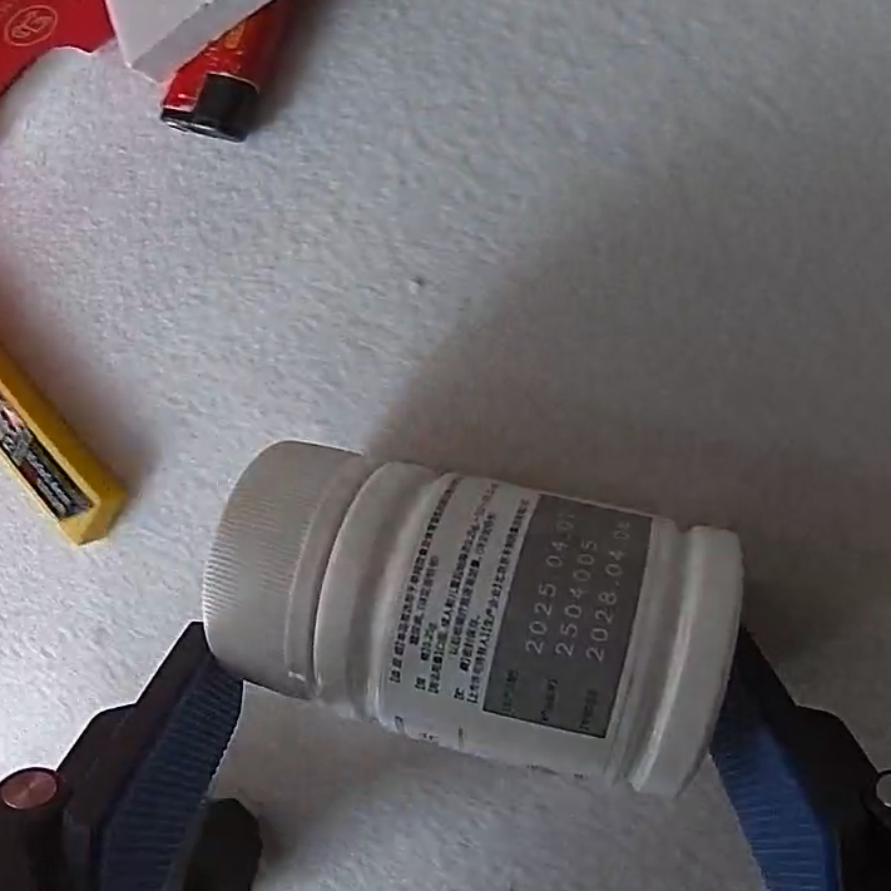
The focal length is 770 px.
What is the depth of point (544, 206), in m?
0.123
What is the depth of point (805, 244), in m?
0.113
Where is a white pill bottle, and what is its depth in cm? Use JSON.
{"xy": [473, 615], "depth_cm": 9.0}
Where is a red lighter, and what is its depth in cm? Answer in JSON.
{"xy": [246, 54], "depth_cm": 12.5}
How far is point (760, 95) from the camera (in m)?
0.112
